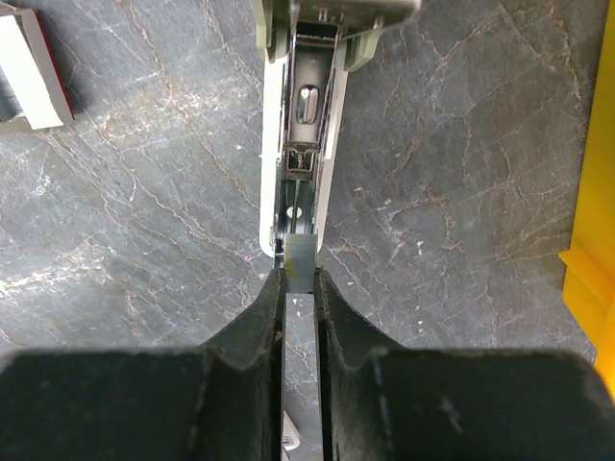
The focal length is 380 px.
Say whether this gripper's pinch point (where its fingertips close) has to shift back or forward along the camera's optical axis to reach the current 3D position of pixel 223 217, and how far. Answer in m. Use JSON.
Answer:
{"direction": "forward", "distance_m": 0.030}

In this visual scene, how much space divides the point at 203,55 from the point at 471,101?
0.347ft

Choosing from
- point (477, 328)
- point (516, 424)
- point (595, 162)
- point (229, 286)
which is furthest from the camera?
point (477, 328)

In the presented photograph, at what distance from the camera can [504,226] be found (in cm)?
18.6

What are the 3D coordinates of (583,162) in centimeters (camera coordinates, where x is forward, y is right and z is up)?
(16.6, 12.4, 3.0)

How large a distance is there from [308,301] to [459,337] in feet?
0.33

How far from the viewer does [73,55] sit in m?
0.14

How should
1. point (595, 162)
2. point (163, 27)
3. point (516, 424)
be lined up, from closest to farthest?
point (516, 424) < point (163, 27) < point (595, 162)

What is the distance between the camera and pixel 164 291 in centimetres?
20.6

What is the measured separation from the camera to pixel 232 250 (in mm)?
191

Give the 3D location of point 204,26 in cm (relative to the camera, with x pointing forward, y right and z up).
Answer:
(13.2, -3.6, 7.3)

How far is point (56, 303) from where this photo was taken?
8.28 inches

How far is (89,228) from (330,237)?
117mm

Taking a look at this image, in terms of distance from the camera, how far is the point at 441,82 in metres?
0.14

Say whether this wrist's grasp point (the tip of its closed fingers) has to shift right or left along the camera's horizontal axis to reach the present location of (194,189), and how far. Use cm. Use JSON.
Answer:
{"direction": "left", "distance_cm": 4.8}

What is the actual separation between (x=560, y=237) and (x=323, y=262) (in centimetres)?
12.3

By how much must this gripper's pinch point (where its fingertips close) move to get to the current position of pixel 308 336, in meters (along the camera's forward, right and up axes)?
(0.082, 0.004, -0.047)

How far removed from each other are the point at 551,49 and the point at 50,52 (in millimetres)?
184

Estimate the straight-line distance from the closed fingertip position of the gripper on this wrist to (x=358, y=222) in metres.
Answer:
0.05

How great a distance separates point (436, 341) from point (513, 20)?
179 mm

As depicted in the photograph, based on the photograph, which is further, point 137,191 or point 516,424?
point 137,191

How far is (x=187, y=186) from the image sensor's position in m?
0.17

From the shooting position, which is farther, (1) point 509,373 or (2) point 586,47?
(2) point 586,47

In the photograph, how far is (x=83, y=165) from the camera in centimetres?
16.2

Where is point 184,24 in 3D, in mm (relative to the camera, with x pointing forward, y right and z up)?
(132, -43, 73)

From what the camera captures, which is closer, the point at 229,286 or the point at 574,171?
the point at 574,171

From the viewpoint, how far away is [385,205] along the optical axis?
17.7cm
